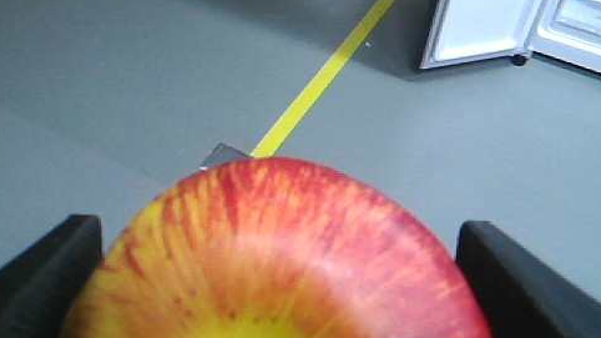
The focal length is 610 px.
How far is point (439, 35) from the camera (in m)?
1.794
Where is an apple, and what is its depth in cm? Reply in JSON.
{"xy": [272, 296], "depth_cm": 9.0}
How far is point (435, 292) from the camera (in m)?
0.094
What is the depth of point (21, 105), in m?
1.776
